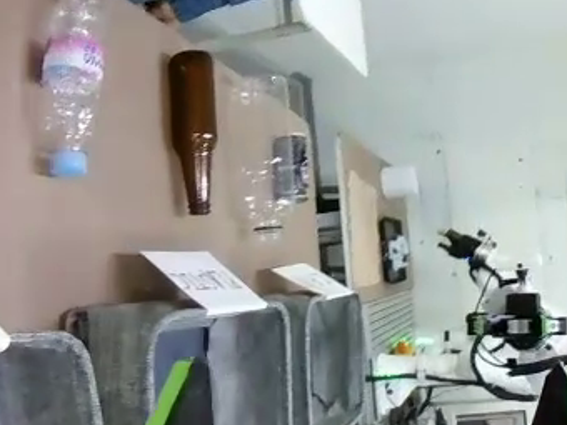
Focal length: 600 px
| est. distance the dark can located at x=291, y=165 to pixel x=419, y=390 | 1746 mm |
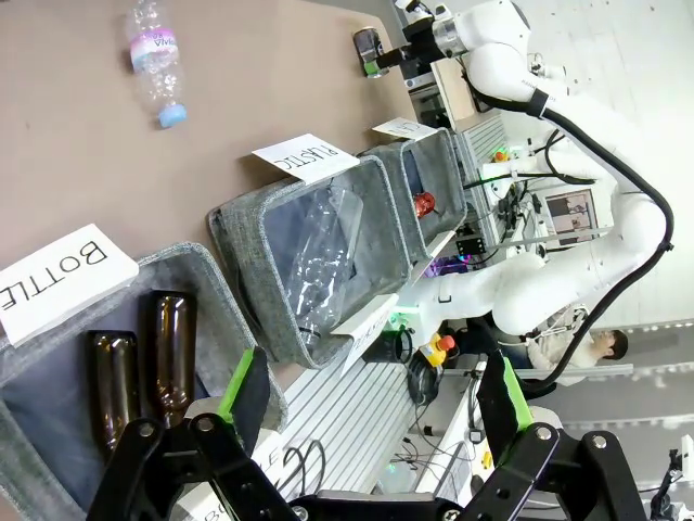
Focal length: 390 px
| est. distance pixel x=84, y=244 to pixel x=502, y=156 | 2140 mm |
